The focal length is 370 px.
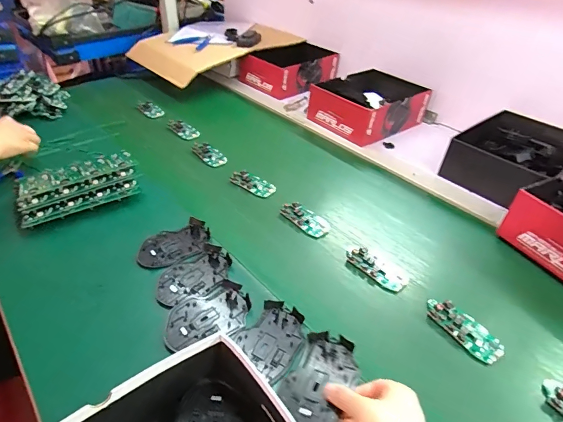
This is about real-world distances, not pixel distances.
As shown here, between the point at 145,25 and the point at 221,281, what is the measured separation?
1.119 m

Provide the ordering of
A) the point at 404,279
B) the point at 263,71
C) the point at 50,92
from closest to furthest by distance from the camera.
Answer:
the point at 404,279 < the point at 50,92 < the point at 263,71

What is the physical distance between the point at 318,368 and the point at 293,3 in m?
1.140

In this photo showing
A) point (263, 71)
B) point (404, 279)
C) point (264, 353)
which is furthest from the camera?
point (263, 71)

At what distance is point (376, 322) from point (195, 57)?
867mm

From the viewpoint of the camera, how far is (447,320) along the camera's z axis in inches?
19.89

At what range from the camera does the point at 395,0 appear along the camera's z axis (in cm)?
112.3

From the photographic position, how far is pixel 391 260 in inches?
23.59

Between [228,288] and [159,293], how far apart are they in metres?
0.097

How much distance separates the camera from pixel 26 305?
2.064ft

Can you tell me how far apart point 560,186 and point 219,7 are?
136.2 cm

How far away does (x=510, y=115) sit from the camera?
84.6 cm

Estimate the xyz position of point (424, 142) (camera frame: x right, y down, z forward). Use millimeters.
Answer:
(330, -158, 891)

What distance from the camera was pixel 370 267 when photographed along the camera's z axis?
0.573m

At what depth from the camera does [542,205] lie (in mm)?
578

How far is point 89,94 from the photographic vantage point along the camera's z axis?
0.992m

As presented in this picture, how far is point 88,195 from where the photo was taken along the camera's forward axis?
63.1 cm

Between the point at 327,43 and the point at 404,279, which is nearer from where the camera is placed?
the point at 404,279

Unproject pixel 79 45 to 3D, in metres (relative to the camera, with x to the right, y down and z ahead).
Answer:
(-0.654, -0.534, 1.166)

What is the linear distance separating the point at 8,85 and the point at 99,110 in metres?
0.216

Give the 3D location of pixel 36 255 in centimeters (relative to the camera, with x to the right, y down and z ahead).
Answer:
(-41.8, 7.6, 61.0)

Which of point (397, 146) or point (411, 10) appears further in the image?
point (411, 10)
